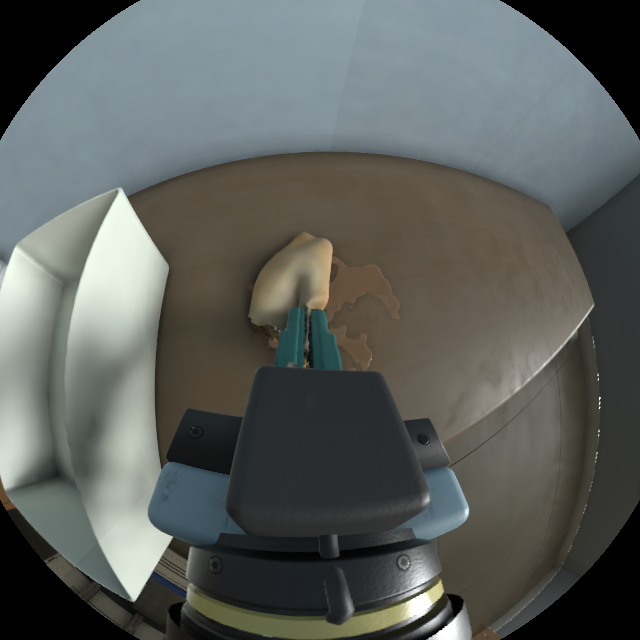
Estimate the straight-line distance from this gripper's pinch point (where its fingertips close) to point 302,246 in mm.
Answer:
62

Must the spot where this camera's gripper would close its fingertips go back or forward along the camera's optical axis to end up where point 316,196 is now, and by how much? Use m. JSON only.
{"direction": "forward", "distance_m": 0.049}

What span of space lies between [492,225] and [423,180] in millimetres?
137

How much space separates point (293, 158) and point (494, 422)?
2.591ft

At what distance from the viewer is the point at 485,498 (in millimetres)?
390

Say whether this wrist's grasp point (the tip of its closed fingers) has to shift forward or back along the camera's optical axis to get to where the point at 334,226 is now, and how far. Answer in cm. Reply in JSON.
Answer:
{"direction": "forward", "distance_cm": 3.9}

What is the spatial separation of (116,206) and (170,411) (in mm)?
156

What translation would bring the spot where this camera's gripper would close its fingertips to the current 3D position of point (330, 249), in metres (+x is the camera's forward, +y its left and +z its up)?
(0.014, -0.019, 0.059)

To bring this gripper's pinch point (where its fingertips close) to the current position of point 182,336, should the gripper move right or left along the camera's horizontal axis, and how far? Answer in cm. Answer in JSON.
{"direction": "left", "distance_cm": 10.5}

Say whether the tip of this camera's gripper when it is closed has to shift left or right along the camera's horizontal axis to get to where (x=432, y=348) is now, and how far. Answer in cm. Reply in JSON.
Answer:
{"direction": "right", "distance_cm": 11.4}

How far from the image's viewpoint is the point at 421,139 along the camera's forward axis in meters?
0.235

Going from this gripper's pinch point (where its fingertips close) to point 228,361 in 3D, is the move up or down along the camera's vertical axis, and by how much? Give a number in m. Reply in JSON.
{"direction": "down", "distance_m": 0.034}

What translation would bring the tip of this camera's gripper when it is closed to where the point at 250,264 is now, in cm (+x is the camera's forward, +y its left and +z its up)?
(1.6, 5.1, 4.8)

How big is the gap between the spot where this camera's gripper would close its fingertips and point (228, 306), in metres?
0.066

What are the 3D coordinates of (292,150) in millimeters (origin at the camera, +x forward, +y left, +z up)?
(235, 37, 228)

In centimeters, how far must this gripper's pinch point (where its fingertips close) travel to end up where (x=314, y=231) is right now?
9.1

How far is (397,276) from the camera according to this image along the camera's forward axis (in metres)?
0.200

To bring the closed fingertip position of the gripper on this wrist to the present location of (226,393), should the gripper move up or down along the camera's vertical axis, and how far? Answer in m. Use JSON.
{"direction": "down", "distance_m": 0.058}

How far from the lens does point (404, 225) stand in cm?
22.1

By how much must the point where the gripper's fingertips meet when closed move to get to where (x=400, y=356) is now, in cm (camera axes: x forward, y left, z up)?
(1.0, -7.9, -3.3)
